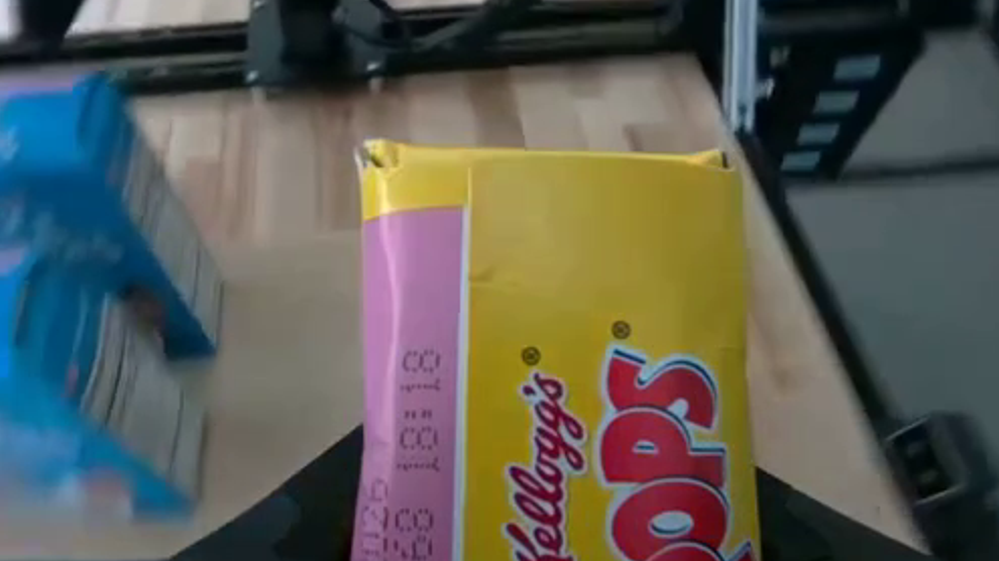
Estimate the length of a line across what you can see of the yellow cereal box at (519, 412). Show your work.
Actual size ≈ 3.8 cm
Edge pixels: (366, 412), (747, 412)
Size in the image = 747 - 366 = 381 px
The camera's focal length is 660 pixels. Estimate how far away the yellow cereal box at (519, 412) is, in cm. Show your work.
Depth = focal length * actual size / size in the image = 660 * 3.8 / 381 = 6.6 cm
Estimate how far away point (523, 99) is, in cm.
60.5
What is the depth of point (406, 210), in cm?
6.8
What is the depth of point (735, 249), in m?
0.070
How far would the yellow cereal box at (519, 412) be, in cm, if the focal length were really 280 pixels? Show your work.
Depth = focal length * actual size / size in the image = 280 * 3.8 / 381 = 2.8 cm
